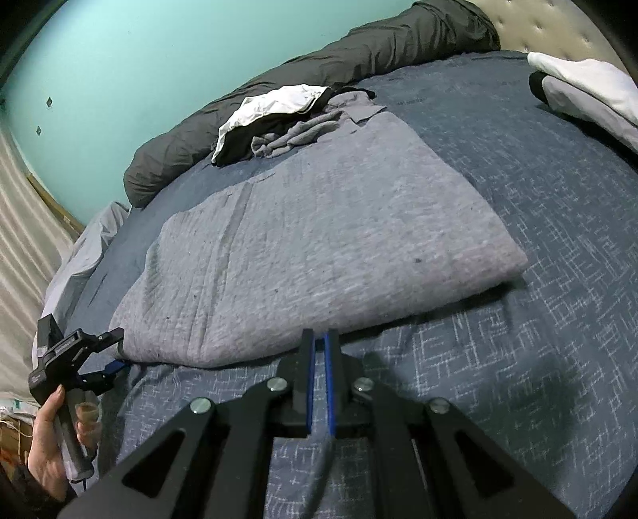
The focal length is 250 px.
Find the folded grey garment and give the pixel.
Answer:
(319, 240)

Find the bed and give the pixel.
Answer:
(558, 248)

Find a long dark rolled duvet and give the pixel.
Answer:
(359, 52)

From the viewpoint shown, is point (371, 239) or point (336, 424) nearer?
point (336, 424)

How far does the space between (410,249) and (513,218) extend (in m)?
0.111

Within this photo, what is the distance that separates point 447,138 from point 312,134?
0.831 feet

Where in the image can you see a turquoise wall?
(160, 60)

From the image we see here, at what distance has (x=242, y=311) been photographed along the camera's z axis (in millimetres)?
185

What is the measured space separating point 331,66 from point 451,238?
82.6cm

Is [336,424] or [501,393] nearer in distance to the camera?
[336,424]

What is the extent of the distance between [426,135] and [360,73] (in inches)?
23.16

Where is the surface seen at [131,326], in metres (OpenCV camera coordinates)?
(-0.235, 0.066, 0.236)

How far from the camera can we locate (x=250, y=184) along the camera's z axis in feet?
1.243

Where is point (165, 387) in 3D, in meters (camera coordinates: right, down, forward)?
(-0.159, 0.118, 0.198)

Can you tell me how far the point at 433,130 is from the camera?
0.900 feet

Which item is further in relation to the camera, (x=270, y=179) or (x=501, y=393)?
(x=270, y=179)

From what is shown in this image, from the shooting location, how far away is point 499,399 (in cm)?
8.9

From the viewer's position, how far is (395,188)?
181 mm

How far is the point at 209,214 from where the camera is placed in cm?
36.0

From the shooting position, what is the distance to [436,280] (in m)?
0.125

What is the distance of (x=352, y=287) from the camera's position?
14.5cm
